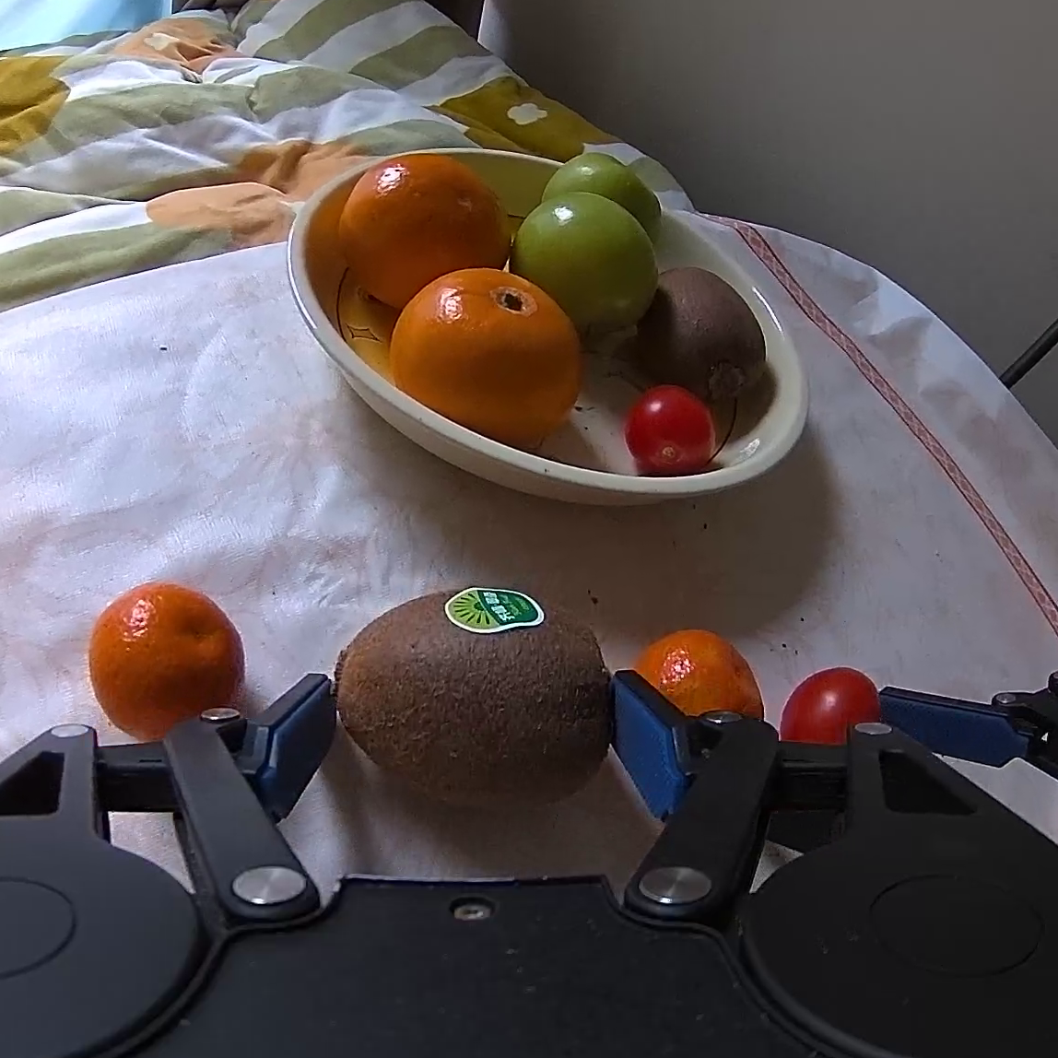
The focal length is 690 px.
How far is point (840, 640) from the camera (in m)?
0.219
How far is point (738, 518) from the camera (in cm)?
24.0
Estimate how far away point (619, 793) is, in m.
0.172
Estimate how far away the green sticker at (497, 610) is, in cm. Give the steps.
Real size ~ 2.1 cm
Endpoints: (444, 610), (543, 610)
Size in pixels = 543 - 444 = 99 px
Depth = focal length * real size / size in pixels = 690 * 2.1 / 99 = 14.6 cm
